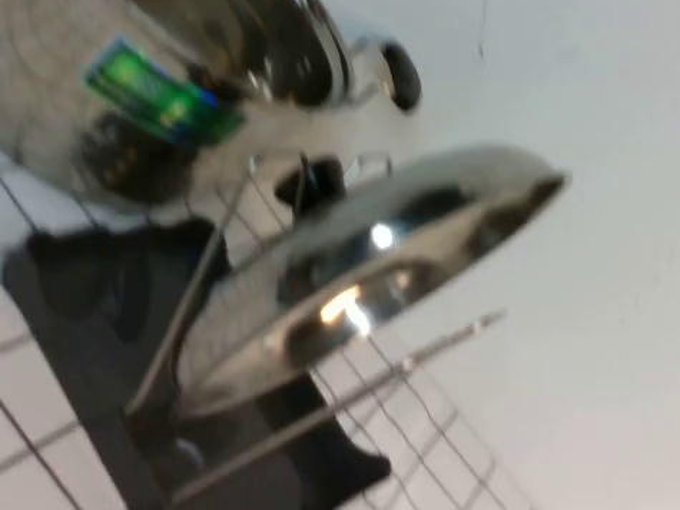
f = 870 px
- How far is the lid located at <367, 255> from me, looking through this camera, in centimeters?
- Approx. 33.5cm
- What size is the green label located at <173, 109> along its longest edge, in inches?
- Approx. 3.1in
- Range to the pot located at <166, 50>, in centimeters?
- Approx. 43.5cm
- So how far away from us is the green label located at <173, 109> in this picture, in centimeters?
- Approx. 46.0cm
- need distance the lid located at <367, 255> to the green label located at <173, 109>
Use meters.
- Approx. 0.182m
